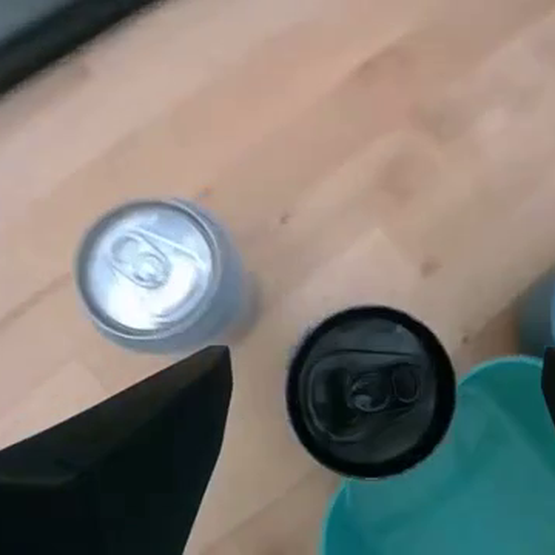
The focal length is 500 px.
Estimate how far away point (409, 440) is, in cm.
16.1
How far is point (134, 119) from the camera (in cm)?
31.9
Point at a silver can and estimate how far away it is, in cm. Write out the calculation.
Location: (164, 284)
Opposite edges: (81, 295), (239, 259)
Span in pixels = sqrt((239 - 81)^2 + (295 - 259)^2) = 162 px
Real span ≈ 6.0 cm
Depth = focal length * real span / span in pixels = 500 * 6.0 / 162 = 18.5 cm
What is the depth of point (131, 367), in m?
0.299
